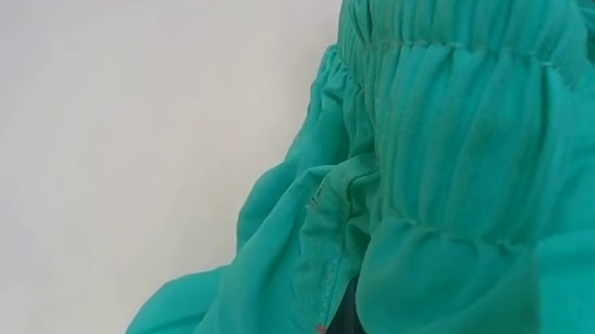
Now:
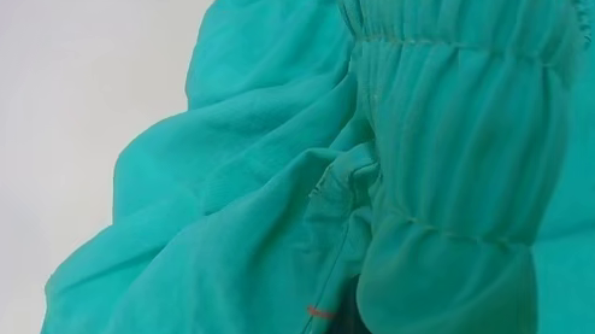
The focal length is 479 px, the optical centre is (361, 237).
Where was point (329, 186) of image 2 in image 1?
moved
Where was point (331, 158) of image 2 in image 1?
moved
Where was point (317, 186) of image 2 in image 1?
moved
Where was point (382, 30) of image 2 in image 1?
moved
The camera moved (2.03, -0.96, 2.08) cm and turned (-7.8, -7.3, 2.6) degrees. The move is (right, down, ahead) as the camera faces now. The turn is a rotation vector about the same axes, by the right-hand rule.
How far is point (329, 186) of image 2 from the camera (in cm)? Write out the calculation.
Match in image 1: it moved, so can't triangulate
Estimated depth ~ 9.6 cm
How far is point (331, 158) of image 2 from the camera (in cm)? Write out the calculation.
Match in image 1: it moved, so can't triangulate
Estimated depth ~ 10.0 cm
